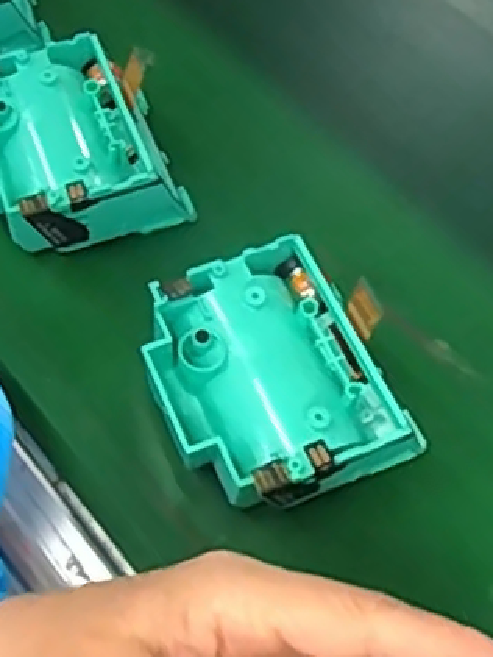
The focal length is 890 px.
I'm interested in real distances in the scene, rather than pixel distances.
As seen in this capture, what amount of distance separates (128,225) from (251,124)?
953 mm

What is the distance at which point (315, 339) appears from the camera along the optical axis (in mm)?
289

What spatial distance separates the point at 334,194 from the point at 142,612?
3.586ft

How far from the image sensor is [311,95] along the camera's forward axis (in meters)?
1.238

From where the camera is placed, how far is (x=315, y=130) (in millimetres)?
1233

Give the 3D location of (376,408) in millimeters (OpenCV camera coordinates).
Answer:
(41, 24, 297)

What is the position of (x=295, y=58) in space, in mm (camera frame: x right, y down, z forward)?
(68, -370, 1199)

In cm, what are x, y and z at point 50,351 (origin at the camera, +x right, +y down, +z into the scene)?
(-7.2, 0.8, 32.3)

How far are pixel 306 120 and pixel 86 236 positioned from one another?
3.146 feet

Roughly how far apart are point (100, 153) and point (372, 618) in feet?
0.588

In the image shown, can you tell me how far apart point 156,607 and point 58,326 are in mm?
137

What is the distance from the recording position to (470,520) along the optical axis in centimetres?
30.1

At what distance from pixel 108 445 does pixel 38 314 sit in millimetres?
55

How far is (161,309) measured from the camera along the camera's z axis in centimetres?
28.6

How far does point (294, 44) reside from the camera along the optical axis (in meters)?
1.199

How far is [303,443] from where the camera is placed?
0.890 feet

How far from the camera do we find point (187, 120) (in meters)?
1.207

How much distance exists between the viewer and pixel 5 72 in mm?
325
